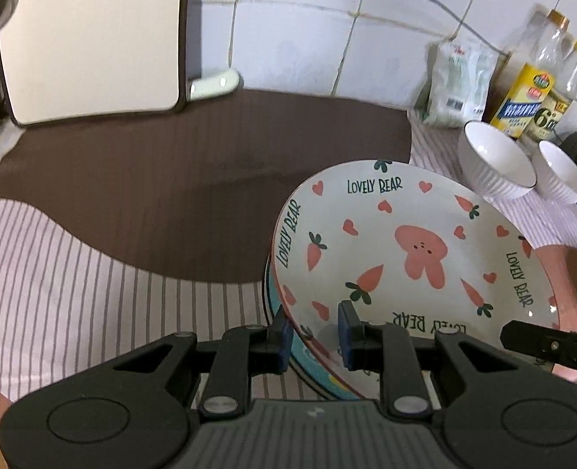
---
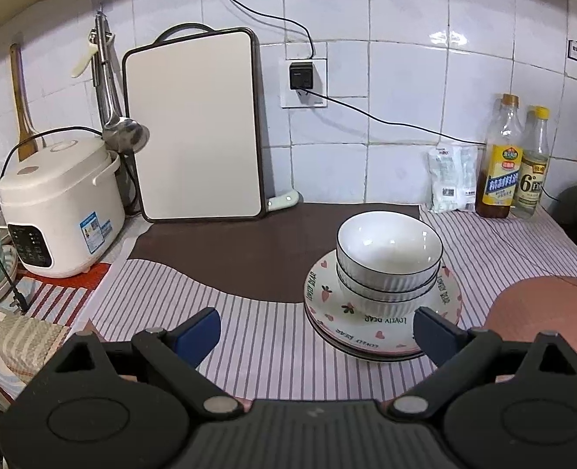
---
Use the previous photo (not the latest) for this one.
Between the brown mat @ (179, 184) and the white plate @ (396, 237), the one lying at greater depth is the brown mat.
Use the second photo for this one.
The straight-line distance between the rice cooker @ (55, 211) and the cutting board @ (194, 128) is 29.5 centimeters.
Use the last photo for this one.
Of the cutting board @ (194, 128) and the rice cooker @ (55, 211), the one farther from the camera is the cutting board.
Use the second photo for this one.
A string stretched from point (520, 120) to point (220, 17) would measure 63.9 centimeters.
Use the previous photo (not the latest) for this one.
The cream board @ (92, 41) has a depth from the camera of 27.7 centimeters.
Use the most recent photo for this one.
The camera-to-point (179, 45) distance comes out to 50.0 centimeters.
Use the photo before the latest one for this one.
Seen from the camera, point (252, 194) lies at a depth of 31.5 centimeters.
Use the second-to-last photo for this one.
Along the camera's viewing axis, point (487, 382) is 6.0 centimeters out.
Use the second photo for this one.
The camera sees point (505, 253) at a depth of 52.1 centimeters.
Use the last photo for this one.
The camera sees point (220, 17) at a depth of 48.5 centimeters.
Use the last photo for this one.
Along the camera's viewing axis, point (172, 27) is 49.2 centimeters out.
